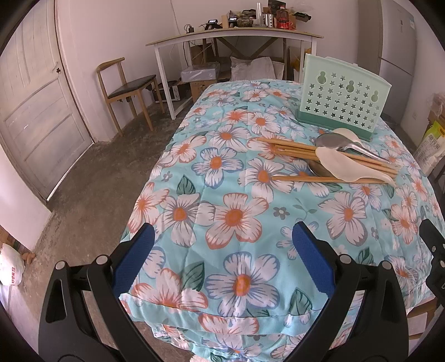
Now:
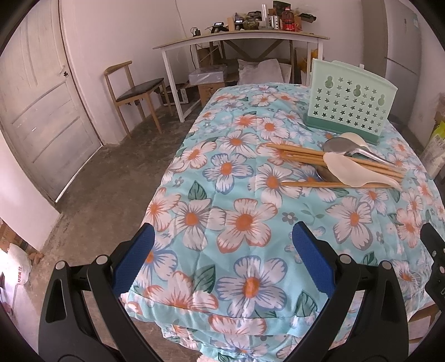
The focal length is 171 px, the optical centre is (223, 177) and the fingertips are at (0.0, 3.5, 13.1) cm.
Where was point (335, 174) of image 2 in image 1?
[327, 169]
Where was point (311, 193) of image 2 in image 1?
[303, 188]
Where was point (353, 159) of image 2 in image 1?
[345, 154]
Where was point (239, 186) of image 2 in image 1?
[228, 181]
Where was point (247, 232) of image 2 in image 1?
[237, 227]
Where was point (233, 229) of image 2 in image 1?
[222, 224]
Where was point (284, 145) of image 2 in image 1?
[275, 139]
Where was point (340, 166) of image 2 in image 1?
[333, 161]
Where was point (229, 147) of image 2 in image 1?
[218, 141]
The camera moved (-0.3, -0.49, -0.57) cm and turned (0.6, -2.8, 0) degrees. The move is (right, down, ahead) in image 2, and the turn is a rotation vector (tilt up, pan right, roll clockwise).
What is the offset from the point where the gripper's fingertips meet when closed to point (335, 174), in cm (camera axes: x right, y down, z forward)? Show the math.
In image 1: (327, 169)
Lens distortion: too large to triangulate
Depth ≈ 18.4 cm
Right of the camera ≈ 14.1 cm
Down from the camera ≈ -0.3 cm
From the fingertips = (right, down, depth) - fingertips = (14.1, -0.3, 18.4) - (0.0, 3.5, 13.1) = (14.1, -3.8, 5.3) cm
Between the fingers? no
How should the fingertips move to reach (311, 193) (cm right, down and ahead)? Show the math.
In image 1: (303, 188)
Lens distortion: too large to triangulate
Depth ≈ 19.3 cm
Right of the camera ≈ 10.9 cm
Down from the camera ≈ 2.1 cm
From the fingertips = (right, down, depth) - fingertips = (10.9, 2.1, 19.3) - (0.0, 3.5, 13.1) = (10.9, -1.4, 6.2) cm
Between the fingers? no
